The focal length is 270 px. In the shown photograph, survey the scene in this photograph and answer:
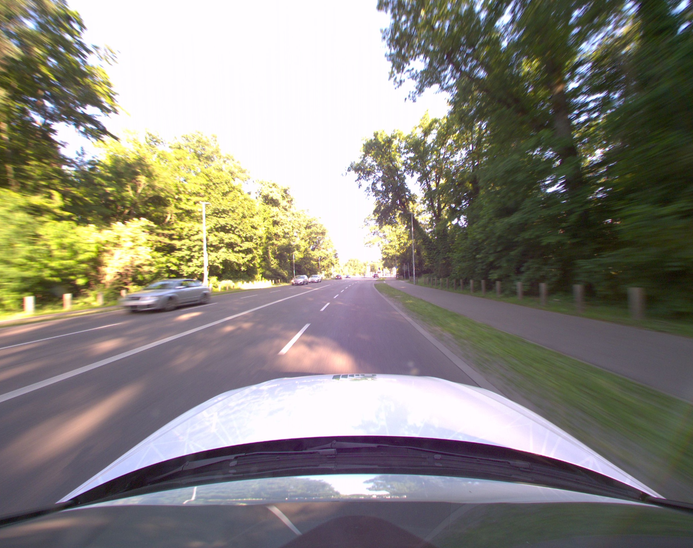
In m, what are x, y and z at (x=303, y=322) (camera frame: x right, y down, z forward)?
(-1.35, 1.51, 8.55)

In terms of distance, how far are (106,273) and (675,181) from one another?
91.3ft

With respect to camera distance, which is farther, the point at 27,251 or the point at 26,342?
the point at 27,251

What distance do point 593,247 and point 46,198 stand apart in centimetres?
2959

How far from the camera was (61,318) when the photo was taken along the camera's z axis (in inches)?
402

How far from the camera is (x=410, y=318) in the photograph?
904cm

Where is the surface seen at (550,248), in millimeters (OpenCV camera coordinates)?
(8795, -1079, 11442)

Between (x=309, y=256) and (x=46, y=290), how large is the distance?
58630 mm

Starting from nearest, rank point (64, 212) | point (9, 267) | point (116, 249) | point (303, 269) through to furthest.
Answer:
point (9, 267) < point (64, 212) < point (116, 249) < point (303, 269)

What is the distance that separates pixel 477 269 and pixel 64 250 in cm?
2571

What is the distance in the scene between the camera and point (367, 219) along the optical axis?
69712mm

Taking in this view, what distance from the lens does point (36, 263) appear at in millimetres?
15036

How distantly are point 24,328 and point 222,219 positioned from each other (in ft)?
67.1

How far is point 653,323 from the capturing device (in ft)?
20.8

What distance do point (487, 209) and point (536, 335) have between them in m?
8.01

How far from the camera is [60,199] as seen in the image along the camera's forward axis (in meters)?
16.8

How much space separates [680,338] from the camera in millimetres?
5198

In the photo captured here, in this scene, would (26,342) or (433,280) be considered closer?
(26,342)

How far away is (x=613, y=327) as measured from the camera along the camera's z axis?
252 inches

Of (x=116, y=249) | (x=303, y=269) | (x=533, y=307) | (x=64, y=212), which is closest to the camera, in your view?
(x=533, y=307)

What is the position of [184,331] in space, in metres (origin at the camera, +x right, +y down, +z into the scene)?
(-4.31, 1.52, 7.28)

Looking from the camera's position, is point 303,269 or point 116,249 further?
point 303,269

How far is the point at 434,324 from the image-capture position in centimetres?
776
